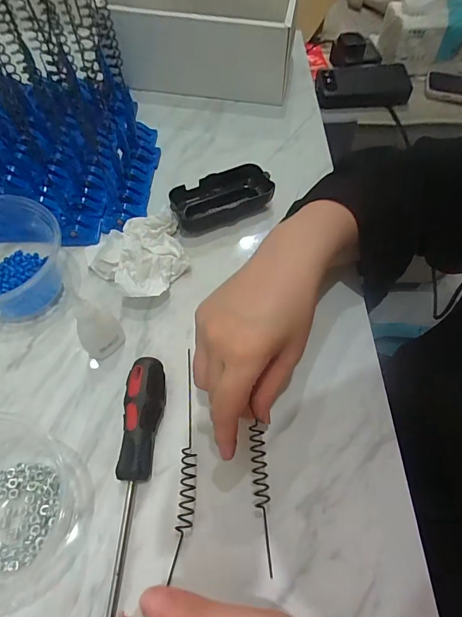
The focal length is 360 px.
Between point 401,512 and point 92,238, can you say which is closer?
point 401,512

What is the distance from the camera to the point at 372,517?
9.82 inches

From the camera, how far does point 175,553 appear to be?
0.237 meters

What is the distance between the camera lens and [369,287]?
409mm

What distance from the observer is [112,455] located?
0.932 ft

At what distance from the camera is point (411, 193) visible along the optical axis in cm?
35.0

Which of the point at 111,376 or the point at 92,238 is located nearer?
the point at 111,376

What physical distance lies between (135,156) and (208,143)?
0.309 feet

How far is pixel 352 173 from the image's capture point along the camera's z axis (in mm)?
363

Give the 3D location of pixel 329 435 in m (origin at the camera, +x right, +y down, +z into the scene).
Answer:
(0.082, 0.107, 0.286)

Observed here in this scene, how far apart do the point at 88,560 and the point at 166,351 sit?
168 millimetres

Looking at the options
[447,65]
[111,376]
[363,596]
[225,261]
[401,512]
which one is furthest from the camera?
[447,65]

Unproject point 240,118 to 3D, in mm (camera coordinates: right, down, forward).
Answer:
(14, -239, 505)

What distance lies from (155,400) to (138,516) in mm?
87

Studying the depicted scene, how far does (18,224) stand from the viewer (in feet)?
1.307

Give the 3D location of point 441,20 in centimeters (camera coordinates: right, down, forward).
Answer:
(32.9, -43.9, 60.6)

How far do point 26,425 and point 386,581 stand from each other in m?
0.300

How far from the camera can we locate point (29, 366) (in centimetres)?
32.9

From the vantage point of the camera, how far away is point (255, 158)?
0.474m

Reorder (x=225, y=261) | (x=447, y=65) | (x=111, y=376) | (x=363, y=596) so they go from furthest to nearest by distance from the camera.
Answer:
1. (x=447, y=65)
2. (x=225, y=261)
3. (x=111, y=376)
4. (x=363, y=596)

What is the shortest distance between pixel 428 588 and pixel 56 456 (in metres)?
0.290

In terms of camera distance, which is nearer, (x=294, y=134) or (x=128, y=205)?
(x=128, y=205)

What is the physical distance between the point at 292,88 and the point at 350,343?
1.190 ft
